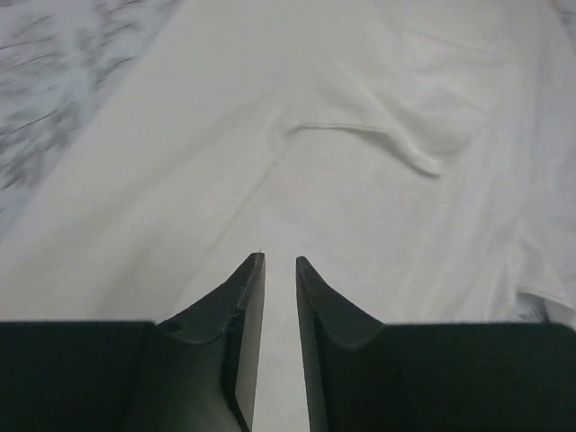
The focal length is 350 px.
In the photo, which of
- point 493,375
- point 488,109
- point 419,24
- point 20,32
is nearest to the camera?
point 493,375

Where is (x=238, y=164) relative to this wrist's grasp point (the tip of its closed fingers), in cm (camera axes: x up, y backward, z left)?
(5.9, -11.1, 3.0)

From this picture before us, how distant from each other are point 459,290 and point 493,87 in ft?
0.652

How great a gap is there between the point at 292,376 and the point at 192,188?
160 millimetres

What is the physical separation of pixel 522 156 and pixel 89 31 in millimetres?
392

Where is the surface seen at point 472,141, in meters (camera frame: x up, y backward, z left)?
(0.073, -0.329, -0.180)

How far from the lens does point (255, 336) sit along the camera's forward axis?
100mm

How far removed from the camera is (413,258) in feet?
1.002

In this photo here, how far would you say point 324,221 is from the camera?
0.920 feet

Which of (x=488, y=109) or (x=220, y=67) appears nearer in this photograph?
(x=220, y=67)

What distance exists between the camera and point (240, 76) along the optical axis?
0.864 ft

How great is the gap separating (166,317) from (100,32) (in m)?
0.198

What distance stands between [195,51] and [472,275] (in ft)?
0.996

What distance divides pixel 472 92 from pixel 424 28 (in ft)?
0.246

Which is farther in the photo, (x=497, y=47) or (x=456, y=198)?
(x=497, y=47)

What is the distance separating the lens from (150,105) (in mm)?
243

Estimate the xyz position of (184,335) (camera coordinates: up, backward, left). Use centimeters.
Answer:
(-2.2, -6.8, 1.9)

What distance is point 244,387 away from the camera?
76mm

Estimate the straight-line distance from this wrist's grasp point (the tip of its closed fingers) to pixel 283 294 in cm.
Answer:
12.5

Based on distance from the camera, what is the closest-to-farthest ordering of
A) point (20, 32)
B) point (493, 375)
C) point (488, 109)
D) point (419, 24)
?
point (493, 375)
point (20, 32)
point (419, 24)
point (488, 109)

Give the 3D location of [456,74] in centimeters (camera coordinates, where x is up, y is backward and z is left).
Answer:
(13.5, -32.6, -16.4)

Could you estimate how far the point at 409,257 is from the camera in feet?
0.999

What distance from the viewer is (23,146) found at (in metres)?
0.219

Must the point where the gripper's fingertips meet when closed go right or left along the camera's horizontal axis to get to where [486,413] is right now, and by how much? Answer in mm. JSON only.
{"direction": "right", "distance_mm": 18}

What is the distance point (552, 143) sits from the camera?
362 mm

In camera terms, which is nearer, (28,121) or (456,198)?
(28,121)

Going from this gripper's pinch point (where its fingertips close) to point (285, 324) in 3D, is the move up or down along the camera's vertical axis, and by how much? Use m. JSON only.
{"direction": "down", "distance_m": 0.062}
